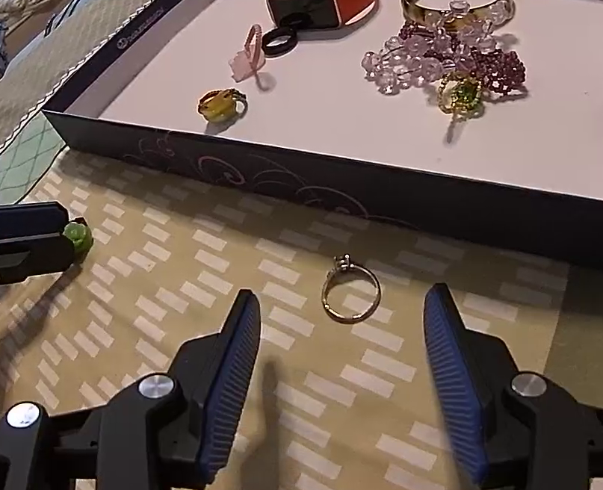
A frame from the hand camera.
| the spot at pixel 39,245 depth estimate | 17.4 cm. |
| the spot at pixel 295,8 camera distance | 22.7 cm. |
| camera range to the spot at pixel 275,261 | 15.9 cm. |
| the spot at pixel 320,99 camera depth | 19.9 cm. |
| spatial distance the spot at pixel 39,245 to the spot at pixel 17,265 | 1.4 cm. |
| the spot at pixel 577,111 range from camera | 15.1 cm. |
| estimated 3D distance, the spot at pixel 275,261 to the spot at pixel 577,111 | 13.0 cm. |
